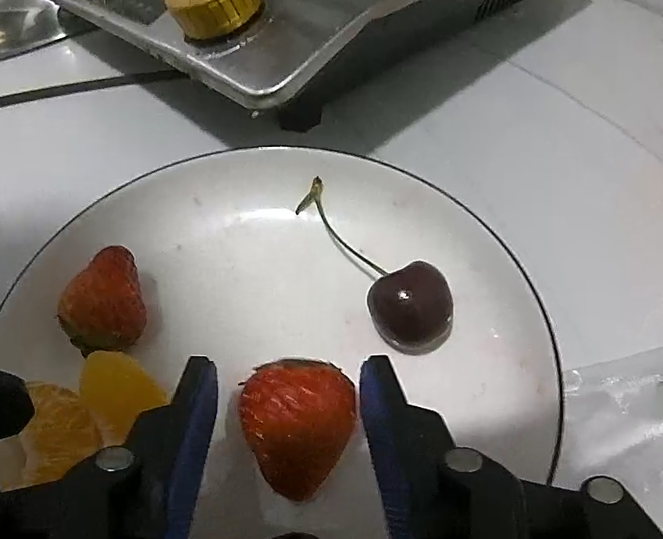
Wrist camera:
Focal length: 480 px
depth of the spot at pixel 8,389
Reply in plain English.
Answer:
It's roughly 8.1cm from the lens.
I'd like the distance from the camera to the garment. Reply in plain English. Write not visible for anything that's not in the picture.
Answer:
not visible
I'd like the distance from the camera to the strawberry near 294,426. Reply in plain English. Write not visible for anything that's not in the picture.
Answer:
The strawberry near 294,426 sits about 11.4cm away.
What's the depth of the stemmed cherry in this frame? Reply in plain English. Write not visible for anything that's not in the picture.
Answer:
Close to 14.7cm.
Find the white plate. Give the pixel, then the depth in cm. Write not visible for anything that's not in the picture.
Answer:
490,278, 15.3cm
